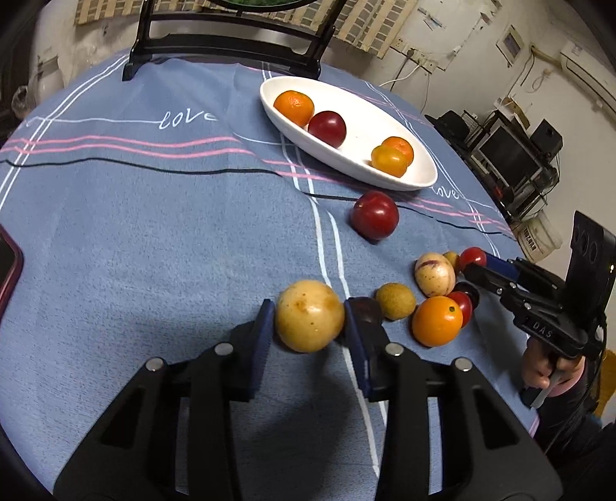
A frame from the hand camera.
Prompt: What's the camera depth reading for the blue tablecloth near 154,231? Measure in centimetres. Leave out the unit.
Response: 12.3

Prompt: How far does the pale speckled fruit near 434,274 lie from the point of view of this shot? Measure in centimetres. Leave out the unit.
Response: 17.0

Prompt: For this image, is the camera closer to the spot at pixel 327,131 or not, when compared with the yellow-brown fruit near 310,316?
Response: no

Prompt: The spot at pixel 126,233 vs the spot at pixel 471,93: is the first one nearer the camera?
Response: yes

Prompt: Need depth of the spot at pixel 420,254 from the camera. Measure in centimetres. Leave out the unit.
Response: 21.3

